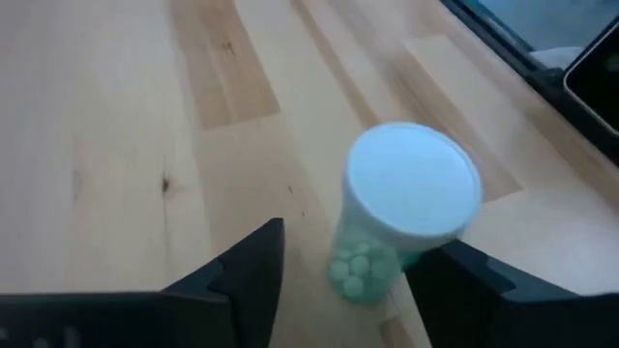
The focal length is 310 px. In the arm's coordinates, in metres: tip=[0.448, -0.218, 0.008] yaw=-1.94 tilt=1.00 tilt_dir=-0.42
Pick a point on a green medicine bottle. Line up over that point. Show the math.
Green medicine bottle: at (392, 227)
Where the gripper would land: (338, 240)
Error right in the picture ≈ 0.000 m
Error up in the picture ≈ -0.026 m, after correcting for the viewing angle (in raw pixels, the point is above the landing spot)
Picture right, in the arm's axes = (cos(yaw), sin(yaw)) = (cos(-1.94), sin(-1.94)) = (-0.361, -0.933)
Picture up, in the arm's axes = (-sin(yaw), cos(yaw)) = (0.933, -0.361)
Move = error right * picture right + error up * picture up = 0.000 * (-0.361, -0.933) + (-0.026) * (0.933, -0.361) = (-0.024, 0.009) m
Target = tip + move = (0.448, -0.218) + (-0.024, 0.009) = (0.424, -0.209) m
Length of the move = sqrt((-0.024)^2 + 0.009^2) = 0.026 m
Already lined up (within 0.02 m)? 0.026 >= 0.02, so no
